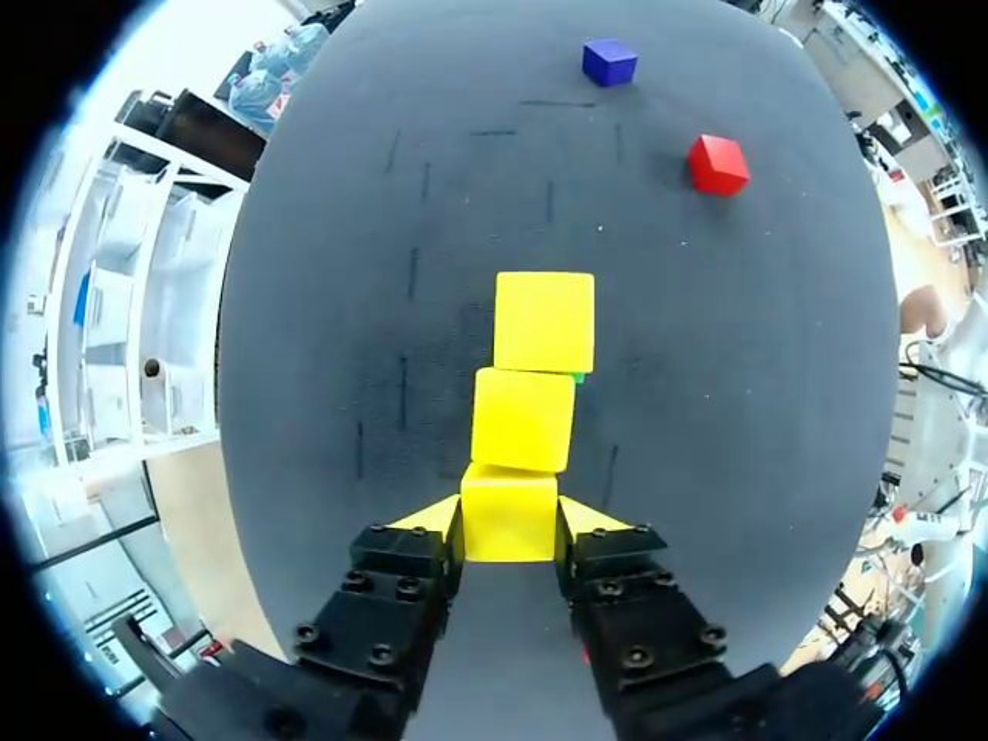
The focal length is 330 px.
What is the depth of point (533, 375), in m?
0.10
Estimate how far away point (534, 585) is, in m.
0.19
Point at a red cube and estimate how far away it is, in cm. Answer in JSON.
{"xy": [718, 165], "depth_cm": 13.5}
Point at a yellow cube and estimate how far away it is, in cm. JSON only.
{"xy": [544, 309], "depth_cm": 9.5}
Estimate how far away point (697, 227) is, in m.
0.17
